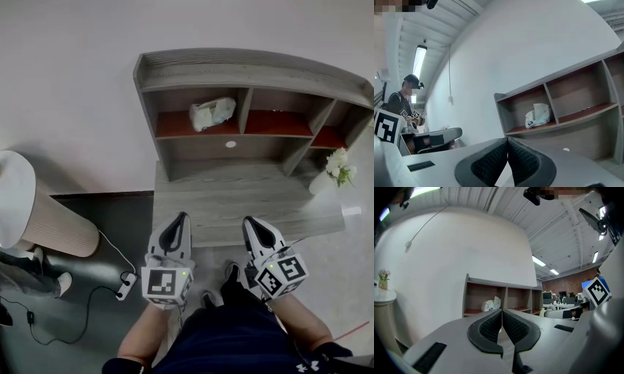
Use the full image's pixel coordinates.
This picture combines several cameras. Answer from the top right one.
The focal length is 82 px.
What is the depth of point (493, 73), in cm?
71.7
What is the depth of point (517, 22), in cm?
60.6
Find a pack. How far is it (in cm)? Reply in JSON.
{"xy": [538, 116], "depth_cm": 41.9}
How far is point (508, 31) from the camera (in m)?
0.652
